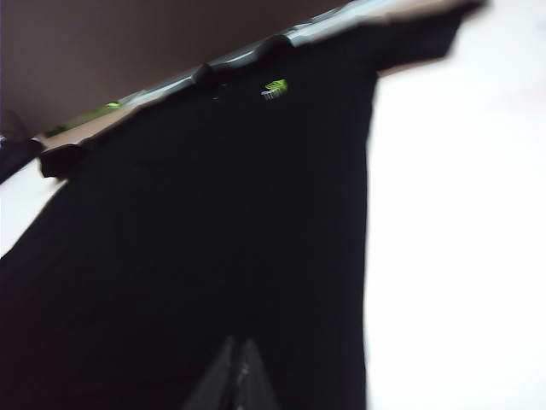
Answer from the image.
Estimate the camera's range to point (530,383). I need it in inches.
6.5
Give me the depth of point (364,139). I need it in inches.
14.2
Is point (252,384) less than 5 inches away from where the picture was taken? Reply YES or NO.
YES
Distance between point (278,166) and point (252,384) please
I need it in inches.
12.0
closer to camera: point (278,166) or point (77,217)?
point (278,166)
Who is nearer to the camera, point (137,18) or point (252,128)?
point (252,128)
